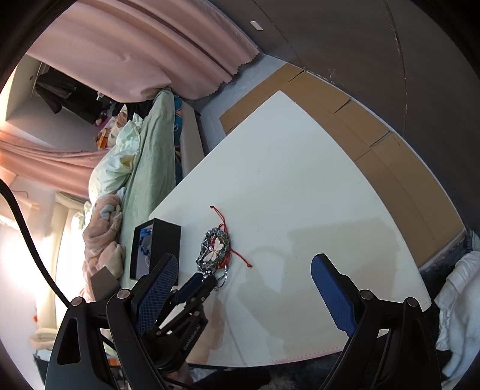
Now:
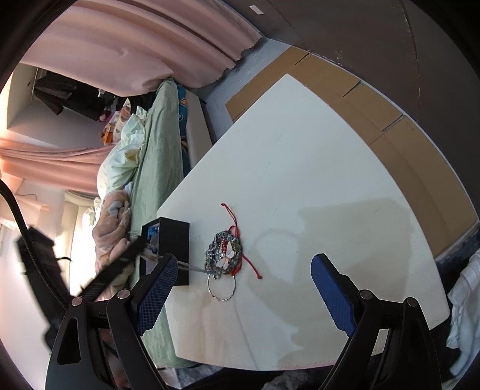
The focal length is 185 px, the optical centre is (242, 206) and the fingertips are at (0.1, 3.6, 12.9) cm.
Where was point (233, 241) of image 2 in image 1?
[222, 236]
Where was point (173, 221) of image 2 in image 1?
[166, 223]
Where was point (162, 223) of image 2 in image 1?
[156, 224]
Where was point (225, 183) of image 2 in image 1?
[216, 188]
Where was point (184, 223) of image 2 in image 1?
[176, 226]
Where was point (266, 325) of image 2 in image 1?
[253, 320]
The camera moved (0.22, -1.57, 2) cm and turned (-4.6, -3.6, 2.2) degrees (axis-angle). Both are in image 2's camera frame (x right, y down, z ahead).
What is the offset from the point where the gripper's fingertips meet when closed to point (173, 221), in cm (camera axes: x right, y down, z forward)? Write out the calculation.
Same point in image 1: (166, 223)
Lens distortion: too large to triangulate
Depth by eye ≈ 30.1 cm
Right of the camera ≈ -11.8 cm
Down from the camera ≈ 2.5 cm
From the fingertips = (right, down, depth) - fingertips = (-11.8, 2.5, 30.1) - (0.1, 3.6, 12.9) = (-11.9, -1.1, 17.2) cm
Between the fingers? no
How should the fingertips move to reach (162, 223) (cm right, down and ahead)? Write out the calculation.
Same point in image 1: (156, 224)
Lens distortion: small
With the camera's turn undone = (156, 224) rotated by (4.6, 3.6, -2.2) degrees = (171, 212)
Shift in y = 212 - 223 = -11 px
Pixels from centre = 212 - 206 = 6 px
Depth = (focal length × move down - pixels from centre × move ahead) / shift = (185 × (-1.57) - 6 × 2) / (-11) = (-290.45 - 12) / (-11) = -302.45 / (-11) = 27.5 cm
Right of the camera ≈ -12.7 cm
Down from the camera ≈ 2.7 cm
From the fingertips = (right, down, depth) - fingertips = (-12.7, 2.7, 27.5) - (0.1, 3.6, 12.9) = (-12.8, -0.9, 14.6) cm
Between the fingers? no
